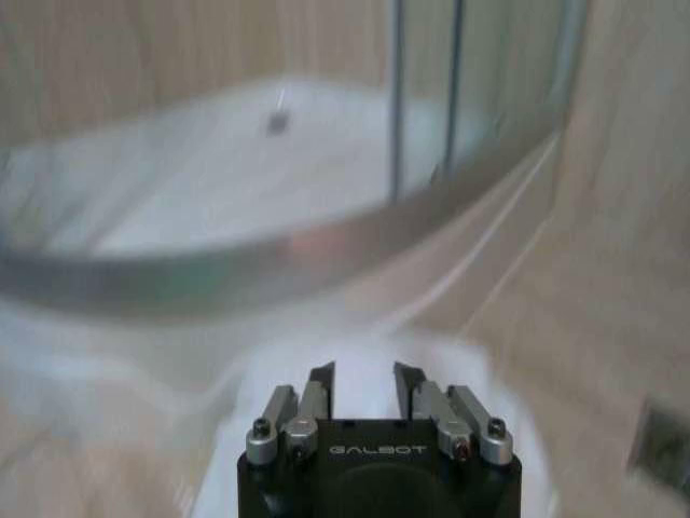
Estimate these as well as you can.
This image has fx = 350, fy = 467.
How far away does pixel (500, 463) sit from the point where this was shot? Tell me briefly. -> Around 12.3 centimeters.
